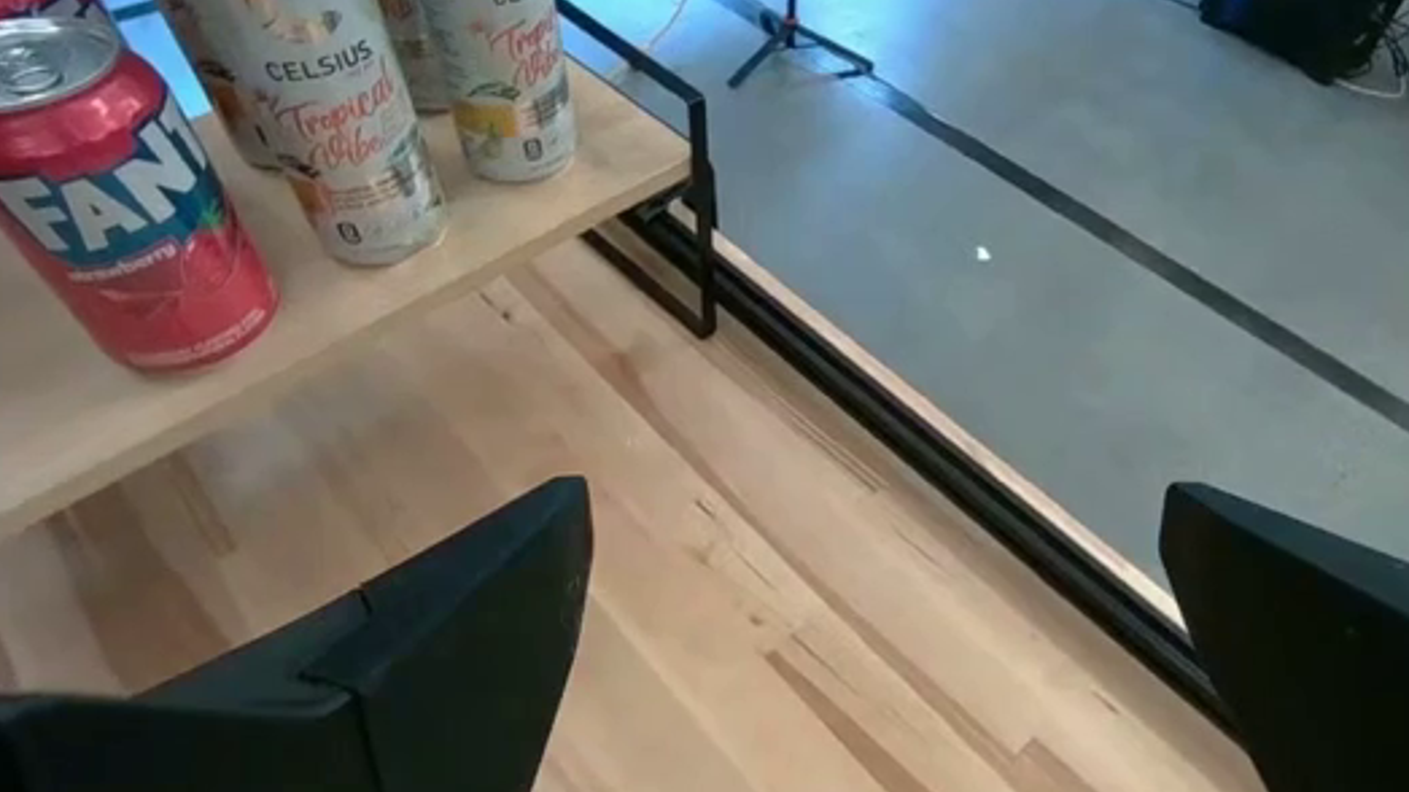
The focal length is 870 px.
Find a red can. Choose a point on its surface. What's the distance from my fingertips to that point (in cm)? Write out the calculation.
Where the fingertips would meet: at (902, 511), depth ~ 10.9 cm
Red can: at (74, 149), depth ~ 26.4 cm
Forward = object depth - fingertip depth = 26.4 - 10.9 = 15.5 cm
Right of the fingertips ~ -23.9 cm
Down from the fingertips ~ -8.4 cm
Straight-line distance = sqrt(forward**2 + right**2 + down**2) = sqrt(15.5**2 + (-23.9)**2 + (-8.4)**2) = 29.7 cm
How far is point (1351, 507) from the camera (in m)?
1.555
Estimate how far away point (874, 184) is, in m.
2.076
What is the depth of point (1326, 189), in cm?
216.8
